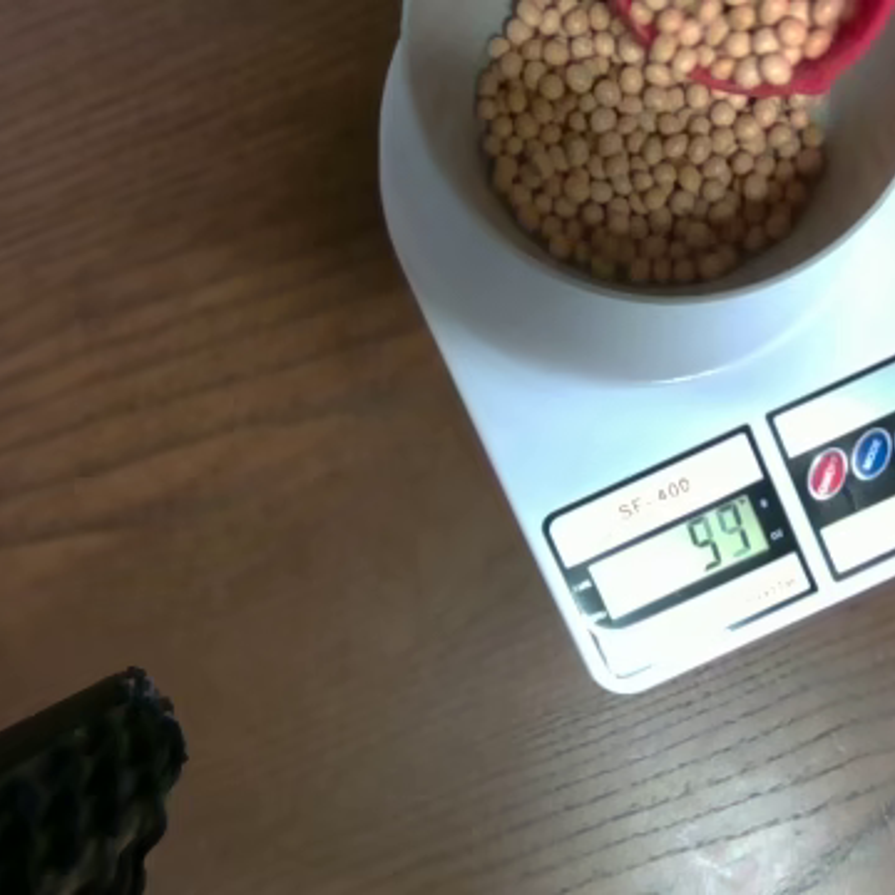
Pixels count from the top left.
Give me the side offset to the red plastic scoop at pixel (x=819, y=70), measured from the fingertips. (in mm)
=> Right: 67 mm
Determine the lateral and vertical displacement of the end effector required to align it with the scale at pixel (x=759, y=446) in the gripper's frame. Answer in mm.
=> Right: 60 mm and down: 33 mm
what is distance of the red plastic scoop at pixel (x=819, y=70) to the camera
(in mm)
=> About 205 mm
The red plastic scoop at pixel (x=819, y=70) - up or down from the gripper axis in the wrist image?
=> Up
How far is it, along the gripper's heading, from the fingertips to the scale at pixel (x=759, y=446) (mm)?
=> About 145 mm
